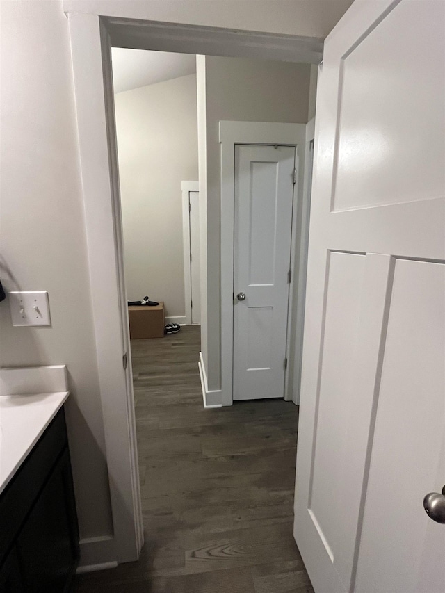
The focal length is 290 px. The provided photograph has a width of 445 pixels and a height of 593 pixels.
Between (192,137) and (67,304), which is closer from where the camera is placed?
(67,304)

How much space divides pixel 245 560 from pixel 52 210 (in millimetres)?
1651

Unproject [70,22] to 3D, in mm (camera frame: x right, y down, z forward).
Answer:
(-450, -812, 855)

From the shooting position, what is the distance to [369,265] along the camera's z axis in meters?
0.77

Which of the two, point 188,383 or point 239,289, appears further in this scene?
point 188,383

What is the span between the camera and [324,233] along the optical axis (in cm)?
101

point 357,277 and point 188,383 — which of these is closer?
point 357,277

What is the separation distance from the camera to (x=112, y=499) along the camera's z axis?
1.18 metres

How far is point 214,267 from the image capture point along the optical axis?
2.20m

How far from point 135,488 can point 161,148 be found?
161 inches

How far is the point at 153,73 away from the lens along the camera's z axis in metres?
3.56

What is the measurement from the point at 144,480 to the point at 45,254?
1.44 metres

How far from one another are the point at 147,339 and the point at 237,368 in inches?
78.3

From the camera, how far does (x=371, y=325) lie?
0.76m

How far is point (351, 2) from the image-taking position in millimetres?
971

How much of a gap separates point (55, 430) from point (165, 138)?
4072 mm

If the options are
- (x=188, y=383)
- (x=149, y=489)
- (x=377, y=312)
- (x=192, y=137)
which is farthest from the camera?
(x=192, y=137)

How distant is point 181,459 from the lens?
6.13 feet

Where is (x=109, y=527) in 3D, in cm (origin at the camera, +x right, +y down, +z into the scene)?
(-48, 99, 124)

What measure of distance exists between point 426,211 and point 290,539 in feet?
5.14

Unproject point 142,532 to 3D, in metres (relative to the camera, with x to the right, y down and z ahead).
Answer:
(-0.38, 1.10, 1.35)

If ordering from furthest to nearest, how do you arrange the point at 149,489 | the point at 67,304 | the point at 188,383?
1. the point at 188,383
2. the point at 149,489
3. the point at 67,304

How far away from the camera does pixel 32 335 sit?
103 centimetres
